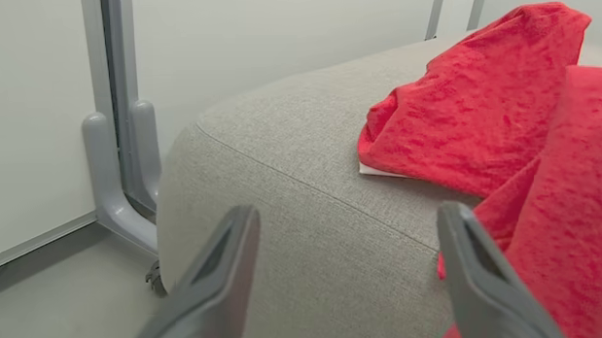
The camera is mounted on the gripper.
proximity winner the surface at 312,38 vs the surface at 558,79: the surface at 558,79
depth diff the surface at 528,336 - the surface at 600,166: -5 inches
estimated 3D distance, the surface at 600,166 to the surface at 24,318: 30 inches
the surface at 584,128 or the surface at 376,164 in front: the surface at 584,128
